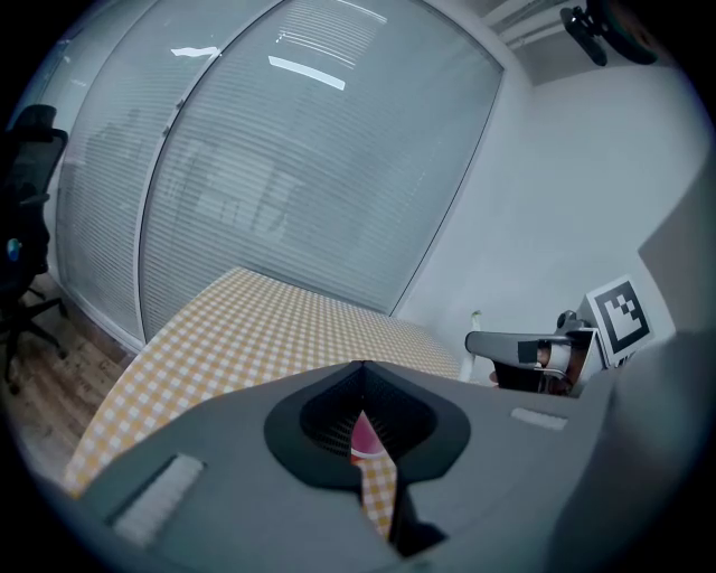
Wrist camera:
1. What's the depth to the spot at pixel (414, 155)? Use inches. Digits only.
19.7
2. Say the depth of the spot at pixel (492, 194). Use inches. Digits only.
23.5
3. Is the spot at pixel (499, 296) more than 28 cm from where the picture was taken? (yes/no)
Yes
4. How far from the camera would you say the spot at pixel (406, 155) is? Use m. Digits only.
0.495
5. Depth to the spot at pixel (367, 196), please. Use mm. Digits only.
520
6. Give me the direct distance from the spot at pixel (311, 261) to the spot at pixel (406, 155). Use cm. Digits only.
50.0
